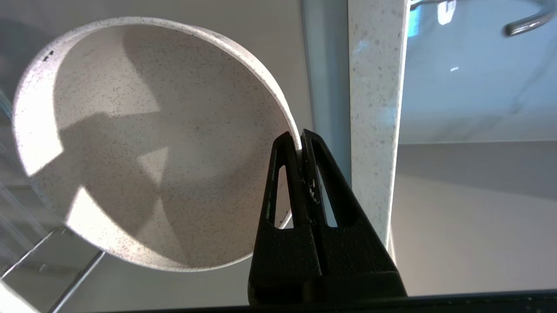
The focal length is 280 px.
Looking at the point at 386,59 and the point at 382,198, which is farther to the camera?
the point at 382,198

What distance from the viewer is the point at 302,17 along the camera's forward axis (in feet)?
0.693

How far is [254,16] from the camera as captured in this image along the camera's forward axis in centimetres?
21.9

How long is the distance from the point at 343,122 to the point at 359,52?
2.76 inches

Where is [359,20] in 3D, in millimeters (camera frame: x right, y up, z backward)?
(55, 96, -192)

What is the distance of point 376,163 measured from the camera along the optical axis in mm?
258

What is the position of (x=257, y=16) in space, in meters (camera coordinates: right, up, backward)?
(-0.017, 0.112, -0.218)

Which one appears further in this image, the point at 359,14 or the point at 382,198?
the point at 382,198

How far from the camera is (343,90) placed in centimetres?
23.7

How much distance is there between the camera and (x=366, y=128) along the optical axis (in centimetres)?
23.9

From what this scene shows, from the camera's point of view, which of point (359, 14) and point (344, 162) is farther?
point (344, 162)

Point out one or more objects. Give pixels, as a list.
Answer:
- speckled off-white bowl [144, 143]

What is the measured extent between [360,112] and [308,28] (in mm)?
78

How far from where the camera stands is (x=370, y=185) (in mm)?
273

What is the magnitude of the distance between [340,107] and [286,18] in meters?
0.085

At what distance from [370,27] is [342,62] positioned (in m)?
0.034

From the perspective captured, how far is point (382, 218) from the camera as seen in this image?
11.59 inches

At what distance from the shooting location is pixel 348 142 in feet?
0.883
